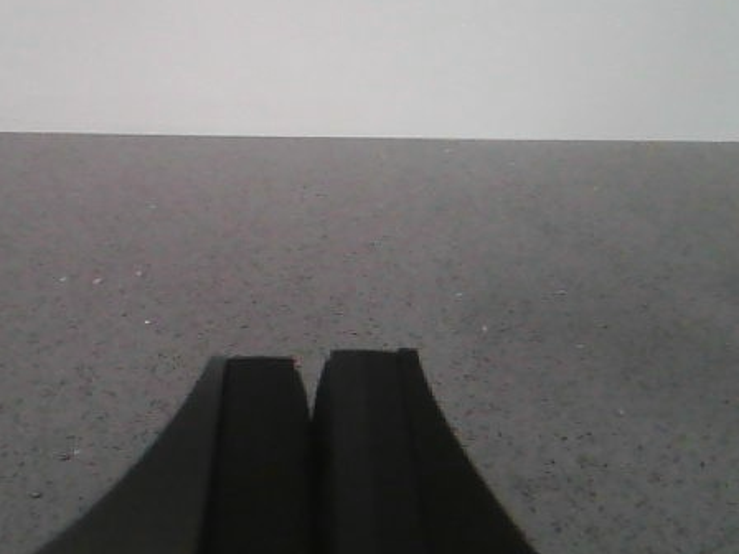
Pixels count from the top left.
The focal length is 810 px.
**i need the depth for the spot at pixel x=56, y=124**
It's 25.3 inches away.

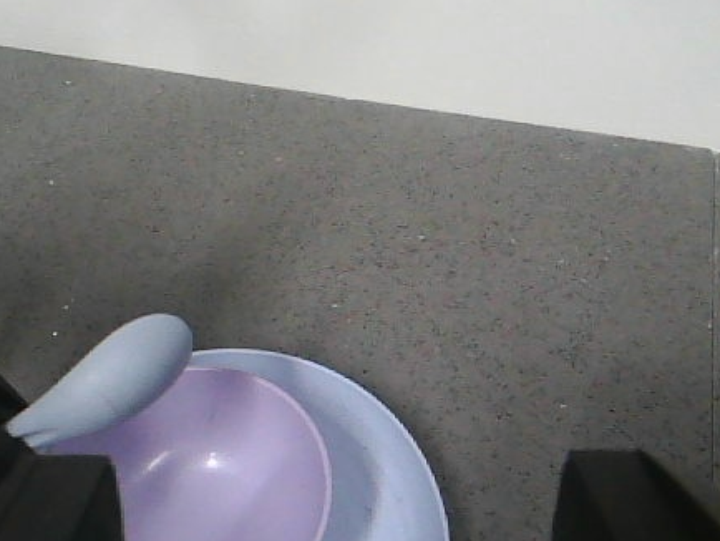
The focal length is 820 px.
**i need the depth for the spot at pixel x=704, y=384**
It's 18.1 inches away.

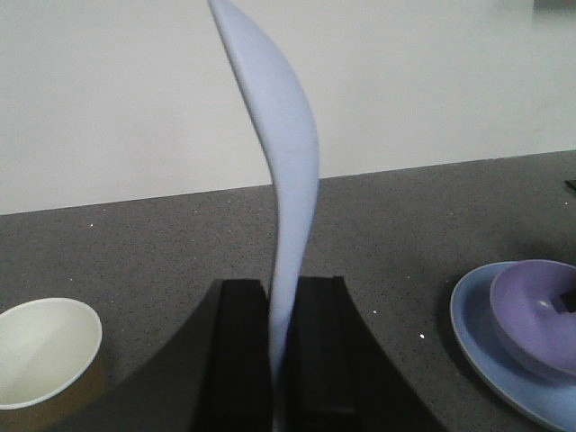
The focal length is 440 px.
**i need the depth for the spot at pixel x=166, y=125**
It's 25.0 inches away.

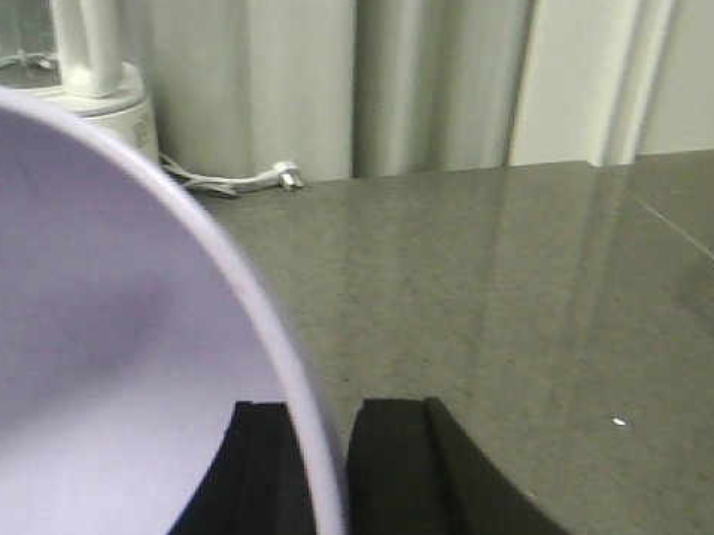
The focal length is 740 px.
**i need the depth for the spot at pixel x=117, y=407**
It's 6.2 inches away.

